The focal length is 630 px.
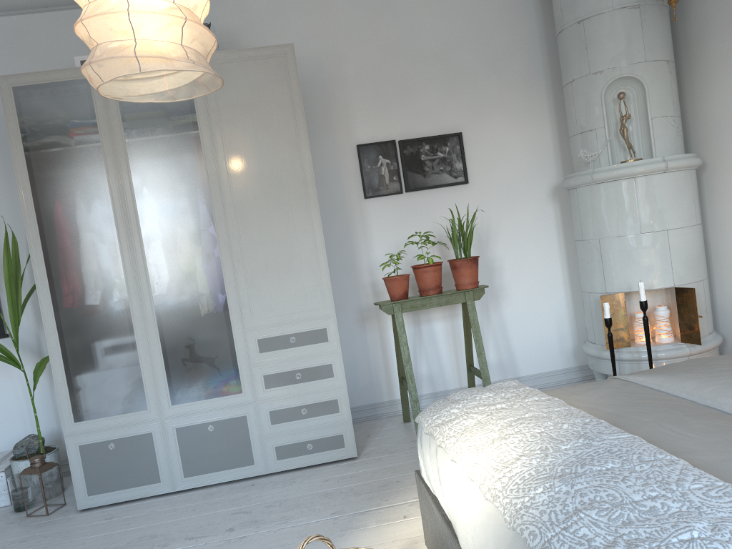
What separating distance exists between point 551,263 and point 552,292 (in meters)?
0.20

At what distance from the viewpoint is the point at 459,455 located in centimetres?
161

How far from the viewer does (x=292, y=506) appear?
2859mm

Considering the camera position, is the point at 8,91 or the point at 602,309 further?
the point at 602,309

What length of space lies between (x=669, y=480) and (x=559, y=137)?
3.37m

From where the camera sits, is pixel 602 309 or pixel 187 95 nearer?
pixel 187 95

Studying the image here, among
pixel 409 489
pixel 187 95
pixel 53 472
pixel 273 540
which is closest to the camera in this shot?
pixel 187 95

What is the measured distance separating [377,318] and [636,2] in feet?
7.64

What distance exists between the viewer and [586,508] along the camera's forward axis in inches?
44.6

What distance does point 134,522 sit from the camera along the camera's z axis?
2945 millimetres

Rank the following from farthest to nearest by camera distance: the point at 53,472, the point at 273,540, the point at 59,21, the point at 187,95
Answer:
the point at 59,21, the point at 53,472, the point at 273,540, the point at 187,95

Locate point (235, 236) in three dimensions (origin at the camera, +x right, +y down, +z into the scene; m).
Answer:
(-0.66, -0.25, 3.22)

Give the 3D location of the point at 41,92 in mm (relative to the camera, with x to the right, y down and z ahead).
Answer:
(-3176, -1896, 6209)

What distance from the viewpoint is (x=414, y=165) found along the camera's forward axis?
4.05 metres

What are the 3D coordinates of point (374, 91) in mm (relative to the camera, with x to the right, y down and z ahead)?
(57, -1230, 4014)

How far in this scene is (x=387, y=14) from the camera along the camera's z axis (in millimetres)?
4001

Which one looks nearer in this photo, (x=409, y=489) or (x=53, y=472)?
(x=409, y=489)

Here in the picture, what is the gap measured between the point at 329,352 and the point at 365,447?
2.05 feet

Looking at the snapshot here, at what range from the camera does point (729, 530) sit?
3.22ft

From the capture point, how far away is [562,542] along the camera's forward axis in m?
1.08

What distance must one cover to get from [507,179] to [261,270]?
1831 mm

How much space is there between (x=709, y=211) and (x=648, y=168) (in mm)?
660

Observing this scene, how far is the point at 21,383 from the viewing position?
3.83 m
